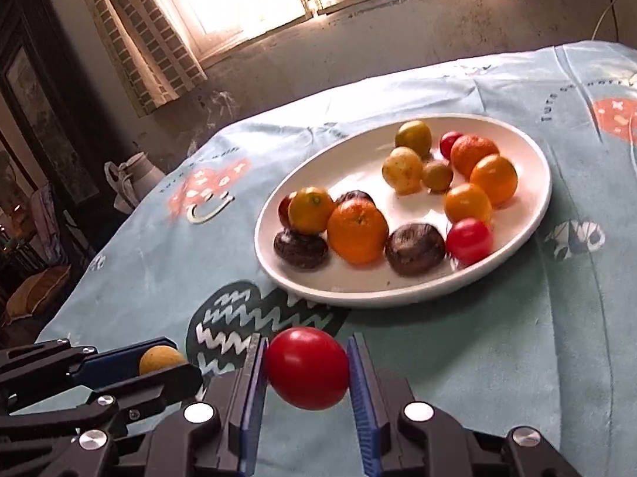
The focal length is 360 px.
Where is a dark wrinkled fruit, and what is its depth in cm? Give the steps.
Location: (417, 245)
Edge pixels: (390, 263), (439, 233)
Apparent size = sqrt((439 - 390)^2 + (263 - 233)^2) = 57 px
True size: about 3.9 cm
Distance = focal length * true size / apparent size = 360 * 3.9 / 57 = 24.6 cm
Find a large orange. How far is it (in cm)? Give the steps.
Location: (358, 229)
Edge pixels: (358, 199), (358, 264)
Apparent size = 264 - 199 = 65 px
True size: about 4.7 cm
Distance = focal length * true size / apparent size = 360 * 4.7 / 65 = 26.0 cm
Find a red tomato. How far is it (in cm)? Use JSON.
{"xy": [306, 367], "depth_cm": 11.0}
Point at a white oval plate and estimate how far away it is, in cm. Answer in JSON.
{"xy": [348, 163], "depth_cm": 38.0}
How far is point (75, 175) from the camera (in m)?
1.496
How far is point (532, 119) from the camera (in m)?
0.299
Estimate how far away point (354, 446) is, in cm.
17.4
